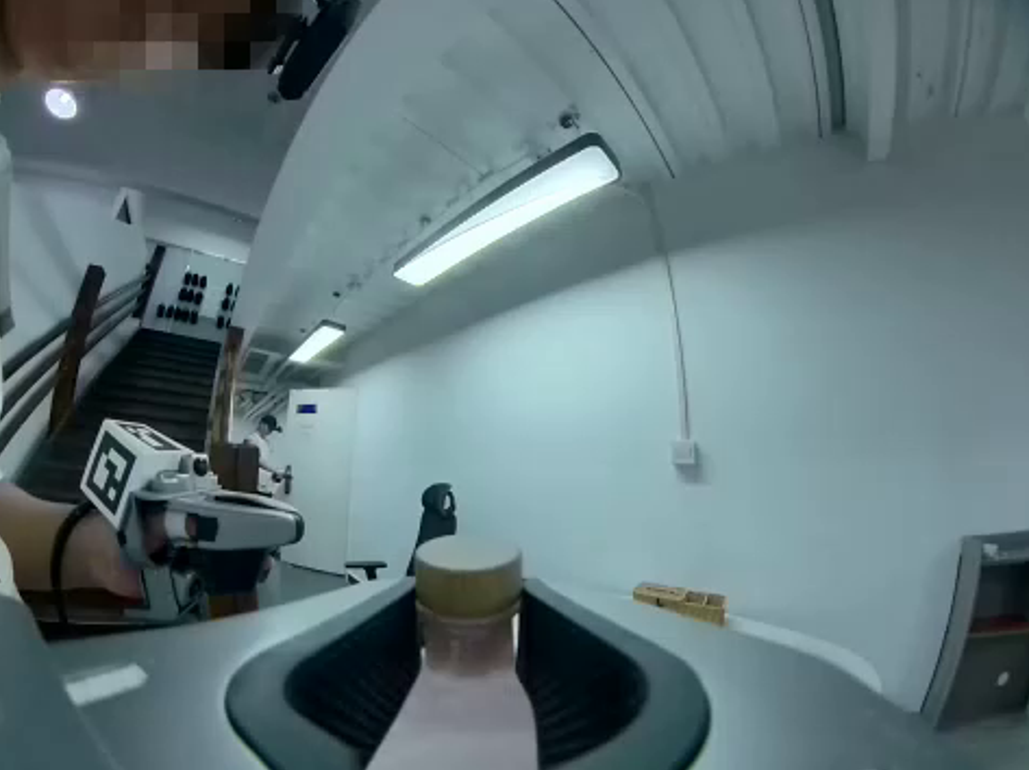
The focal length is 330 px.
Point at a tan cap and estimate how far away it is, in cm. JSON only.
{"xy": [464, 575], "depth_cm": 9.3}
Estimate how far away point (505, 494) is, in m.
1.821
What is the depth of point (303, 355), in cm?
326.4
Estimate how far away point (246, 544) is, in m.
0.216
